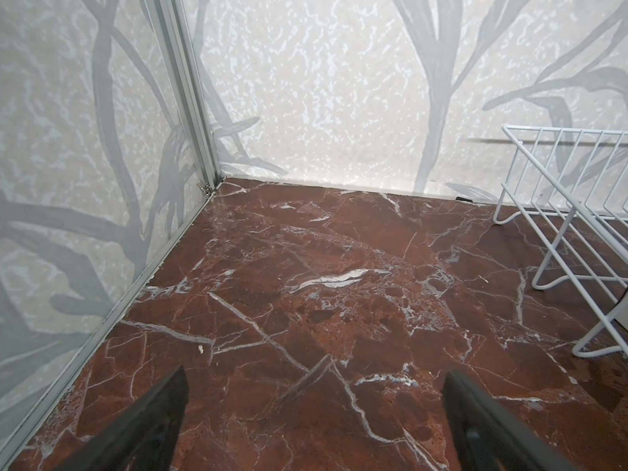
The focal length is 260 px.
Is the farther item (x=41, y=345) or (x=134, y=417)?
(x=41, y=345)

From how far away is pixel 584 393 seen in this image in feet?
0.761

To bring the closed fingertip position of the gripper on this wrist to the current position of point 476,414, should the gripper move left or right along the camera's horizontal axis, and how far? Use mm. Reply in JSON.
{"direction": "right", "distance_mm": 47}

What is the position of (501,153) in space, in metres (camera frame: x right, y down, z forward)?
(0.300, -0.122, 0.422)

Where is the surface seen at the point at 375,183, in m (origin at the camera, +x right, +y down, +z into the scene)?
(0.114, -0.089, 0.487)

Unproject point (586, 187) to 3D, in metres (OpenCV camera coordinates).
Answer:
(0.447, -0.073, 0.431)

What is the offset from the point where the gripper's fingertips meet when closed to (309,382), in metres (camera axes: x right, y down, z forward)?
(-0.003, 0.071, 0.141)

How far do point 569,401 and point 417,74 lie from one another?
0.385 metres

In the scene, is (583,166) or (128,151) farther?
(583,166)

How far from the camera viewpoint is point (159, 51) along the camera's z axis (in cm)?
37.3

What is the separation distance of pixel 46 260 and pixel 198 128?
0.276 metres

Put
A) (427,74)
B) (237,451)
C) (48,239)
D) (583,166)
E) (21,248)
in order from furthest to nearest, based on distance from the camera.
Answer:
(583,166), (427,74), (48,239), (21,248), (237,451)

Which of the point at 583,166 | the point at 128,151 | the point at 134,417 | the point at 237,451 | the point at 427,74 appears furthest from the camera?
the point at 583,166

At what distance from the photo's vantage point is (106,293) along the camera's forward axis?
334 mm

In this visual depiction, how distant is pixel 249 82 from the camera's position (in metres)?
0.414

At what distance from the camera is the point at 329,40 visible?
1.204 feet

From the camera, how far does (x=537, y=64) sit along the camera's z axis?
0.349m

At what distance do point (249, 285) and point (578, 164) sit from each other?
52.5cm

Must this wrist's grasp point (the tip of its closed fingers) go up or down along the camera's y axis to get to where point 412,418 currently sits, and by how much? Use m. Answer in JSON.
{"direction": "down", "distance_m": 0.089}

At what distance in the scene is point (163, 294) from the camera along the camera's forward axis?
0.303 metres

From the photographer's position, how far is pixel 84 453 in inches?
2.40

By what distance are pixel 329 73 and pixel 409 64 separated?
0.373ft

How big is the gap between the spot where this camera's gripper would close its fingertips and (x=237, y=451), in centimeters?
15.8

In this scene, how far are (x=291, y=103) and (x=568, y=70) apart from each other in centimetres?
38.1

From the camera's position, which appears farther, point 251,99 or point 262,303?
point 251,99

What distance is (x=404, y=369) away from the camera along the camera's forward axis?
24.3 cm

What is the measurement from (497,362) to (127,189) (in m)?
0.461
